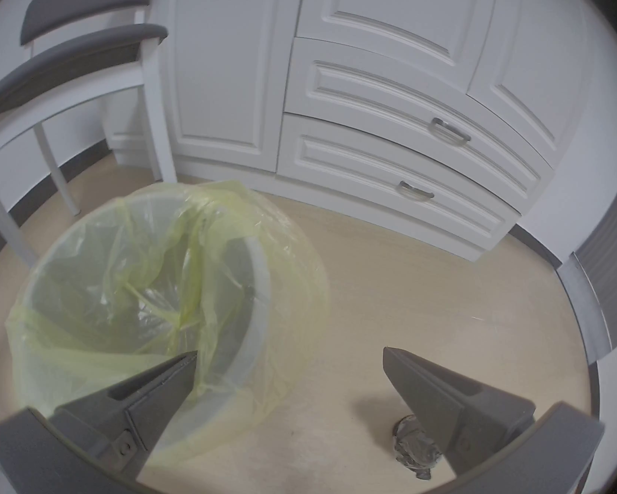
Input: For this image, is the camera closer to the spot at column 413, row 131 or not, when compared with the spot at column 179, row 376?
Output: no
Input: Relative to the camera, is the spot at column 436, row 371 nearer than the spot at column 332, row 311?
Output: yes
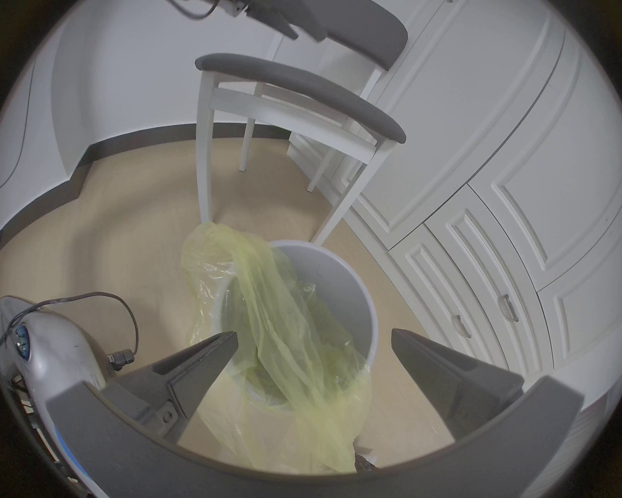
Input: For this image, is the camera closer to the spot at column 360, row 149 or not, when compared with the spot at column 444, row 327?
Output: yes
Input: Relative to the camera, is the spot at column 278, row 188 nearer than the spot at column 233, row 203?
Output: no
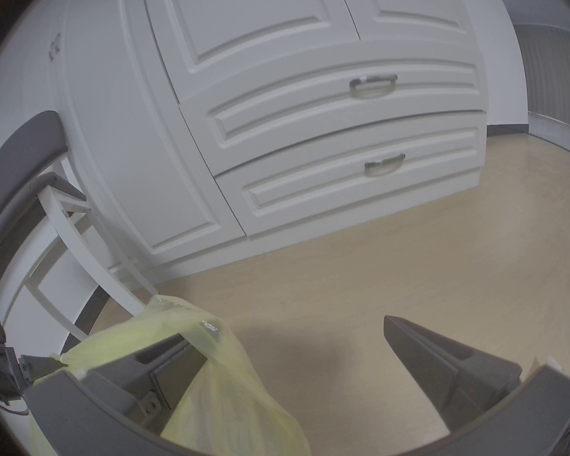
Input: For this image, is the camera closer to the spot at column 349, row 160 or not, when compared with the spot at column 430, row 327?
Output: no
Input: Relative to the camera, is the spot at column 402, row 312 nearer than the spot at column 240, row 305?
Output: yes
